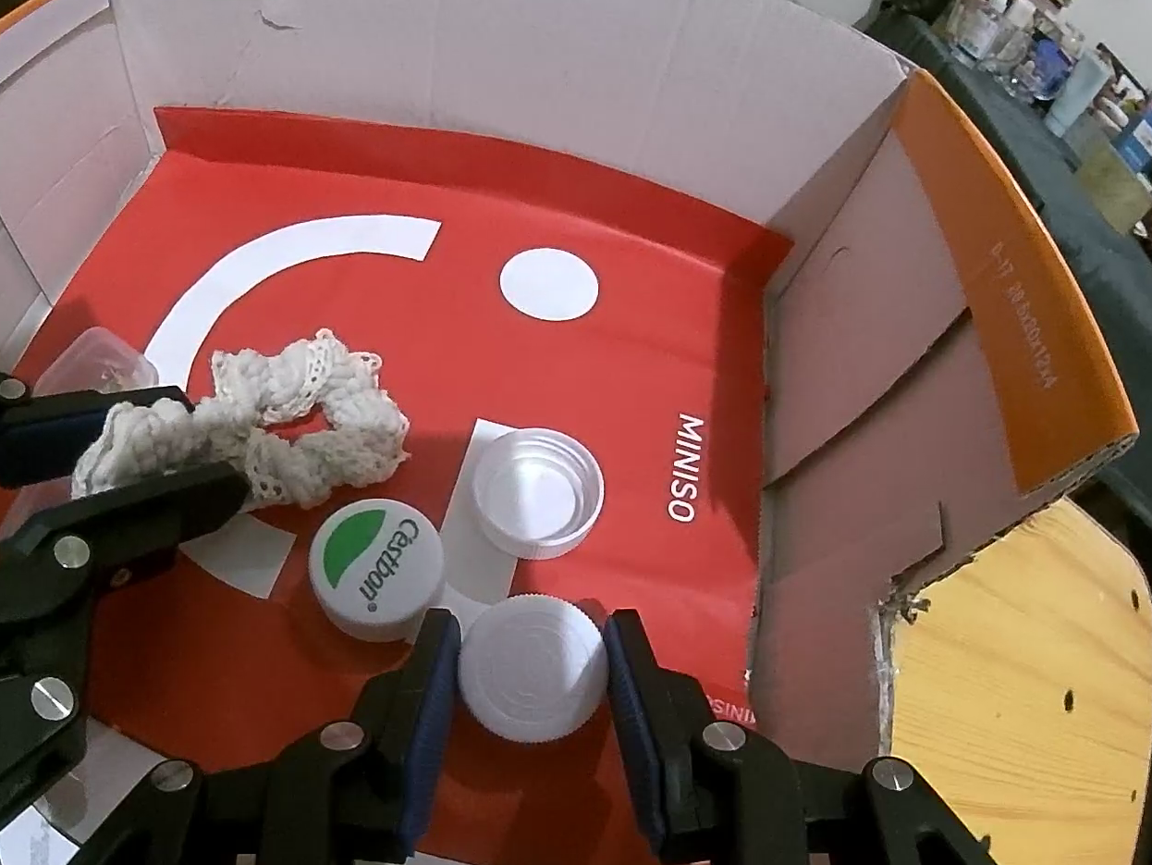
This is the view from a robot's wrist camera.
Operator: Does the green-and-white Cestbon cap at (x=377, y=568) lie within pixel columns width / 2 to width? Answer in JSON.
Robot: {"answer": "no"}
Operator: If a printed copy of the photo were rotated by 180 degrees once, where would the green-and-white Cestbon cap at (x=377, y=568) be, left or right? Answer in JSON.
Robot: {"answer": "right"}
